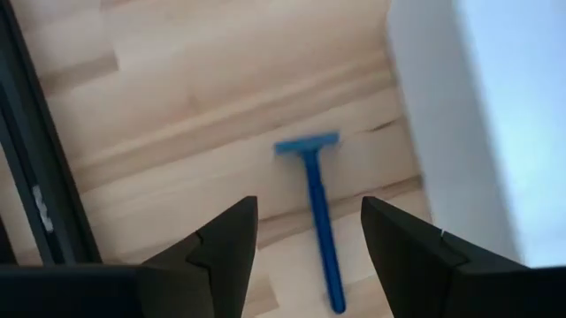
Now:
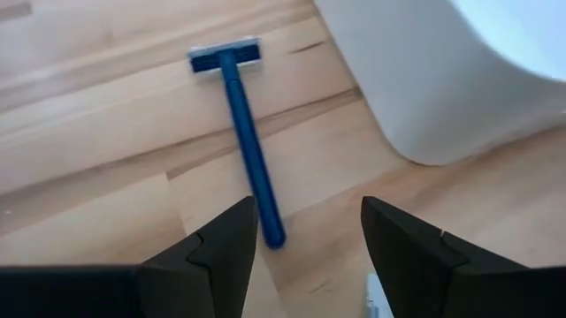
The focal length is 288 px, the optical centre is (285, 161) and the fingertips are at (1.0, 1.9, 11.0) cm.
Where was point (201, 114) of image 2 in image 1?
[282, 193]
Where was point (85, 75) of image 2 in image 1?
[179, 145]
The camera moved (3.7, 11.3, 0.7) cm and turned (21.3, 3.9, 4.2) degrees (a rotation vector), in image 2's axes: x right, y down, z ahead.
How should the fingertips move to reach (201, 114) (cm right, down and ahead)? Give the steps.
Same point in image 1: (282, 193)
Lens distortion: small
Without the rotation = (282, 193) rotated by (-21.3, -3.9, -4.2) degrees = (268, 313)
Disparity in y = 313 - 114 = 199 px
Pixels from centre = 313 - 161 = 152 px
Depth = (focal length * move down - pixels from centre * move ahead) / disparity = (288 * 11.3 - 152 * 0.7) / 199 = (3254.4 - 106.4) / 199 = 3148 / 199 = 15.8 cm
Right of the camera = (x - centre x) * depth / focal length = (201 - 285) * 15.8 / 288 = -4.6 cm
Down from the camera = (y - centre y) * depth / focal length = (114 - 161) * 15.8 / 288 = -2.6 cm
From the fingertips = (right, down, depth) - fingertips = (-4.6, -2.6, 15.8) - (1.0, 1.9, 11.0) = (-5.6, -4.5, 4.8) cm
Would closing now pinch that exact spot? no
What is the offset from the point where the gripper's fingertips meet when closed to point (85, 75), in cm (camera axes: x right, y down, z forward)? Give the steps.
Same point in image 1: (179, 145)
Lens distortion: small
Without the rotation = (179, 145) rotated by (-21.3, -3.9, -4.2) degrees = (152, 266)
Disparity in y = 266 - 75 = 191 px
Pixels from centre = 266 - 161 = 105 px
Depth = (focal length * move down - pixels from centre * move ahead) / disparity = (288 * 11.3 - 105 * 0.7) / 191 = (3254.4 - 73.5) / 191 = 3180.9 / 191 = 16.7 cm
Right of the camera ~ -11.8 cm
Down from the camera ~ -5.1 cm
From the fingertips = (right, down, depth) - fingertips = (-11.8, -5.1, 16.7) - (1.0, 1.9, 11.0) = (-12.8, -7.0, 5.7) cm
Would closing now pinch that exact spot? no
